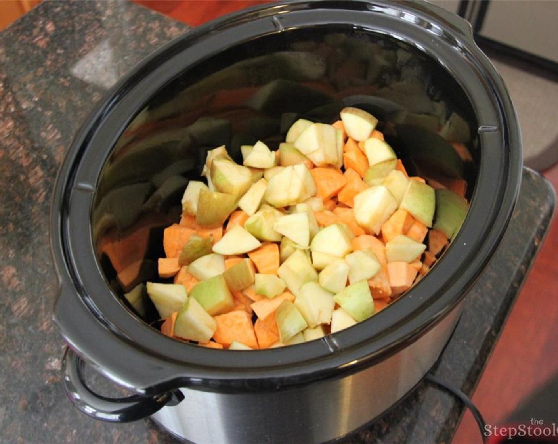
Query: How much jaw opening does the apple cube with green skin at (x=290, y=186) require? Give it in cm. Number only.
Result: 3
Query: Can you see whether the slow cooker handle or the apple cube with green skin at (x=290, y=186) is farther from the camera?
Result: apple cube with green skin
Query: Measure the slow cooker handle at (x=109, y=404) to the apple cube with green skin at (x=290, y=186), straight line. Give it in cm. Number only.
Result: 25
